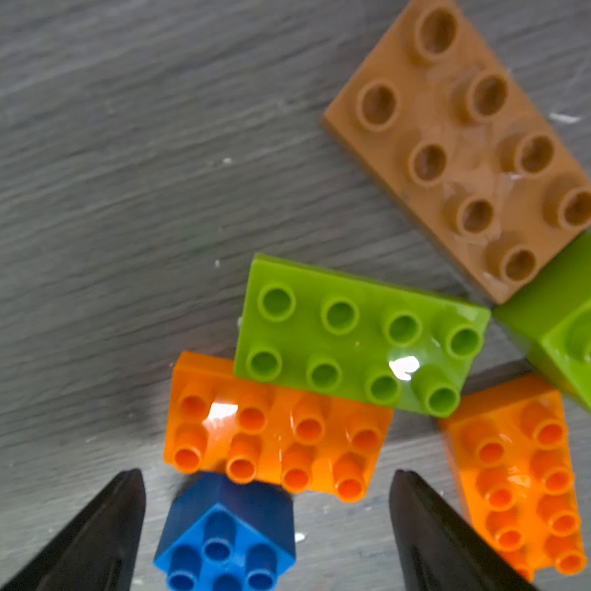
Compute the real length of the lime green brick at 351,337. I need it in m. Number only. 0.059
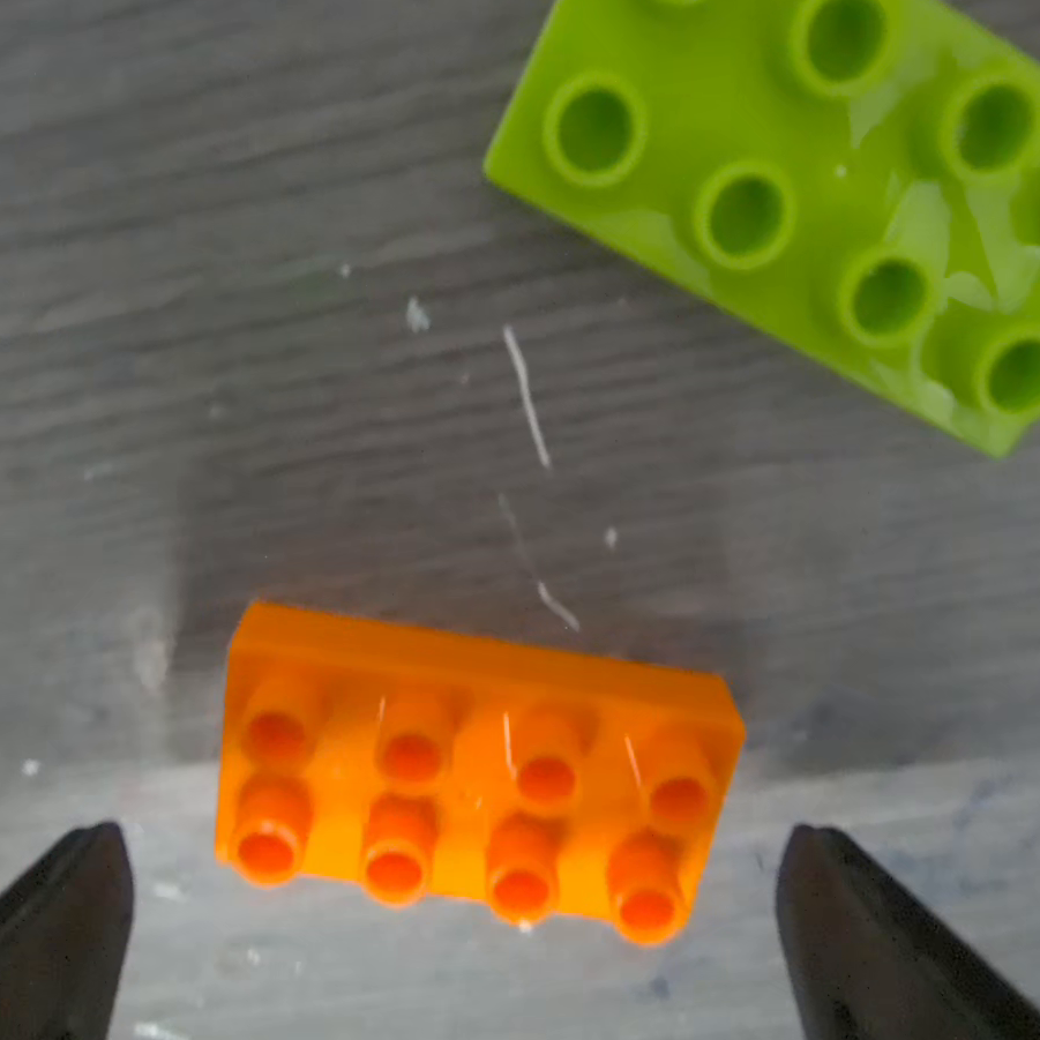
Compute the real length of the orange eight-stud lego brick at 451,765. I need it in m. Number only. 0.058
